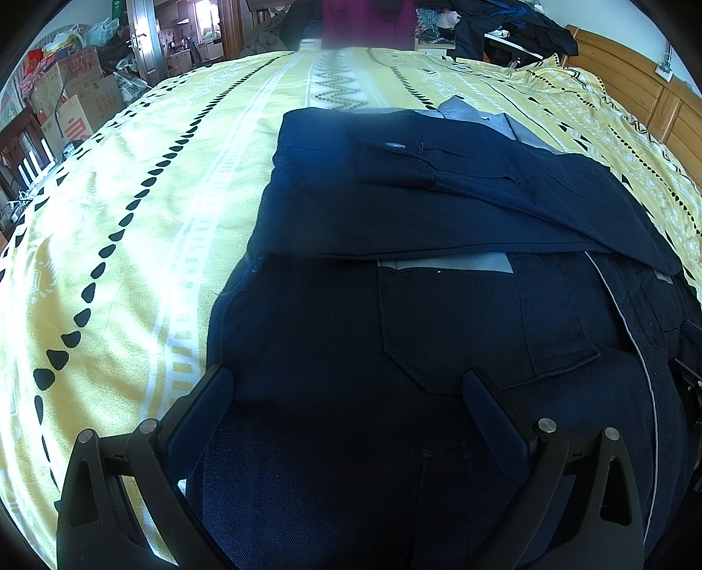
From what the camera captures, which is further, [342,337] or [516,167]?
[516,167]

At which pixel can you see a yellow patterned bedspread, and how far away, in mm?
[144, 211], 179 mm

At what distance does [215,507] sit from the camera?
0.263 feet

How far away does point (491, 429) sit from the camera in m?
0.079

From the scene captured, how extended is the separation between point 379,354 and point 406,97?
16.56 inches

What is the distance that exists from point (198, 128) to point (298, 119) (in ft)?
0.491

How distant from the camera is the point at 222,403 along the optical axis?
97 mm

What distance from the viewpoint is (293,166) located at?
191mm

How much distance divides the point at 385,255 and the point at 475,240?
0.200 ft

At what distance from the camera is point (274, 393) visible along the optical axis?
0.111m

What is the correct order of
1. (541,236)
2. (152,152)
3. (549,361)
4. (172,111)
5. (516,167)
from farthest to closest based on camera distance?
(172,111)
(152,152)
(516,167)
(541,236)
(549,361)

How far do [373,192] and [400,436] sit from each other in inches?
5.81

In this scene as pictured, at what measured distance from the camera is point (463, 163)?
0.198m

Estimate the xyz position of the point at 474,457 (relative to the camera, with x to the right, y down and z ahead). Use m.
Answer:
(0.055, 0.069, 0.095)

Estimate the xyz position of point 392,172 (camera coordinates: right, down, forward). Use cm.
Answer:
(3.3, -9.1, 18.1)

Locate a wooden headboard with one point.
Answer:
[648, 87]

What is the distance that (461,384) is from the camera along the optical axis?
114 millimetres

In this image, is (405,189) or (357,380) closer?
(357,380)

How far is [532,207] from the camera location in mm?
171
